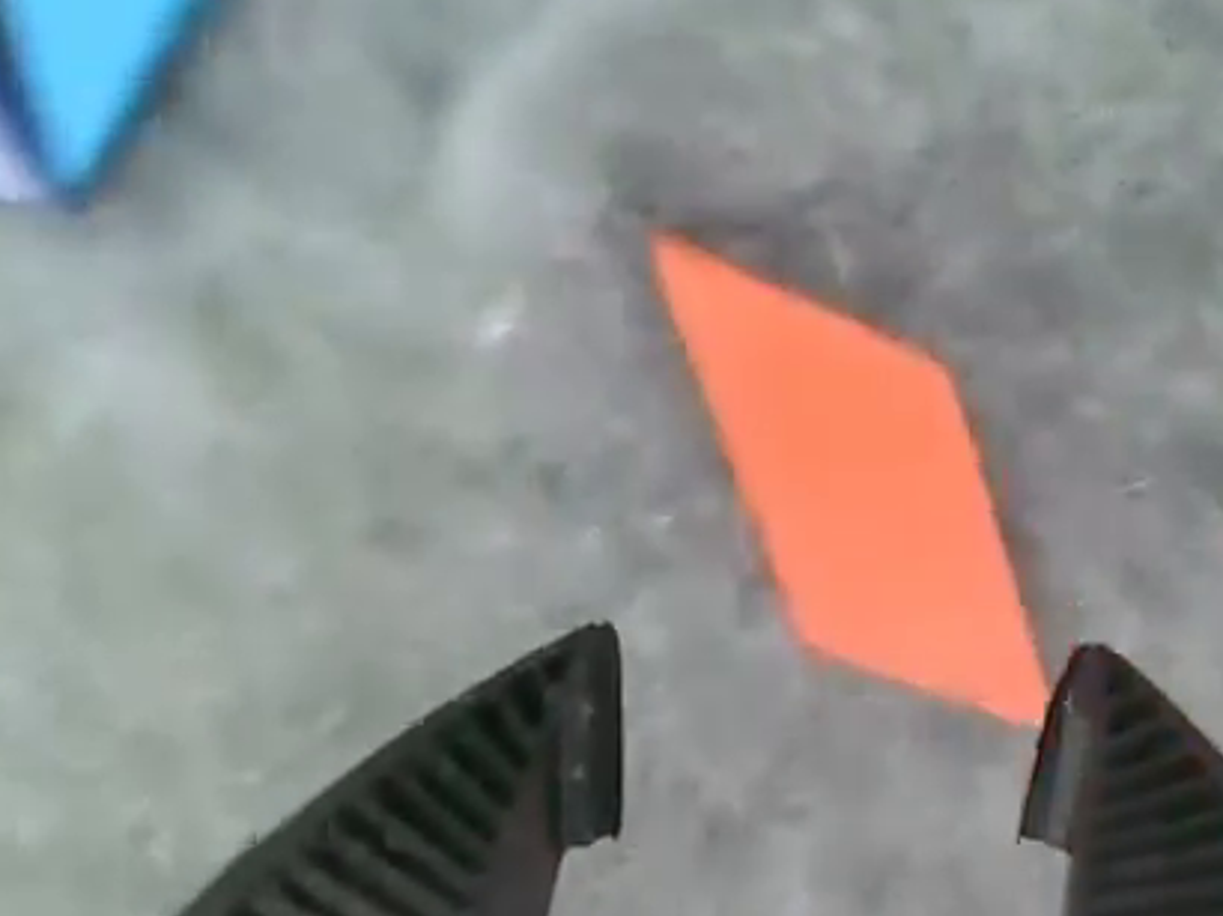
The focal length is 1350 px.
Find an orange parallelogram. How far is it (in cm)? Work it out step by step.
Position in the image: (842, 425)
Endpoints: (753, 516), (970, 432)
Span in the image = sqrt((970 - 753)**2 + (516 - 432)**2) = 233 px
Actual span ~ 2.8 cm
Depth = focal length * actual span / span in the image = 1350 * 2.8 / 233 = 16.2 cm
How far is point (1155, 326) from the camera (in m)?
0.160
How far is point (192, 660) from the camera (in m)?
0.163
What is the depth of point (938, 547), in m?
0.165
